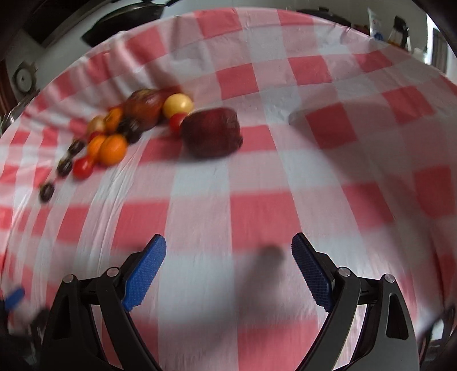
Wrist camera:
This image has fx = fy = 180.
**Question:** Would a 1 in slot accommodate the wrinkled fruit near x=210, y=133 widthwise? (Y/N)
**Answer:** N

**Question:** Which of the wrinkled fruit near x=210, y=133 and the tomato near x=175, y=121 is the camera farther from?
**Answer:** tomato

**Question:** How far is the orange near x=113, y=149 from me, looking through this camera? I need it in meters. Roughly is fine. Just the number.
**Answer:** 0.19

